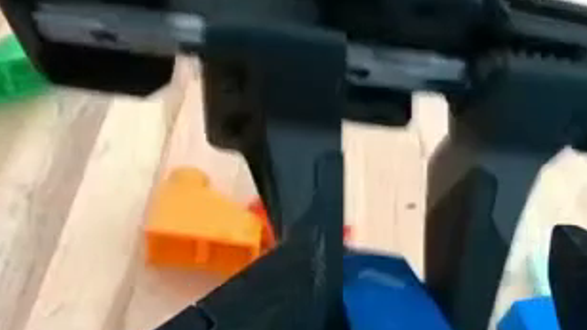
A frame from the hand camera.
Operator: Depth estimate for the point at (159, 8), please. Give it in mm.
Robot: 136 millimeters.
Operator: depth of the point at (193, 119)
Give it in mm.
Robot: 462 millimeters.
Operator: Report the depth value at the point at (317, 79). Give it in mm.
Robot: 125 millimeters.
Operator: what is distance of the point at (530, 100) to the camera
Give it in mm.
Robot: 126 millimeters.
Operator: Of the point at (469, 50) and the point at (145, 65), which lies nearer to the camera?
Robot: The point at (469, 50).
